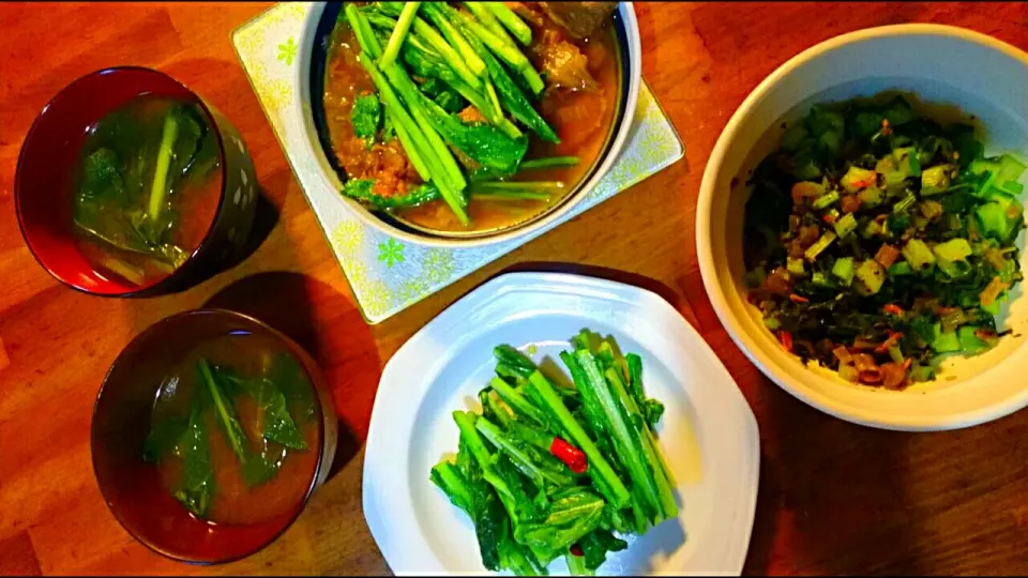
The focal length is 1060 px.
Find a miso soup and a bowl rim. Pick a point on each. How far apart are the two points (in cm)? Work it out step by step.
Miso soup: at (236, 431), depth ~ 51.5 cm
Bowl rim: at (320, 427), depth ~ 49.0 cm
Difference in the image plane ~ 4.6 cm
Depth difference = 51.5 - 49.0 = 2.5 cm
Distance = sqrt(difference in the image plane**2 + depth difference**2) = sqrt(4.6**2 + 2.5**2) = 5.2 cm
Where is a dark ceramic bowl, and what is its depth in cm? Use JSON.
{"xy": [134, 427], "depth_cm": 51.3}
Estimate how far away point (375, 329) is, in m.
0.538
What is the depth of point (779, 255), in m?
0.491
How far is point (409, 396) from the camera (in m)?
0.527
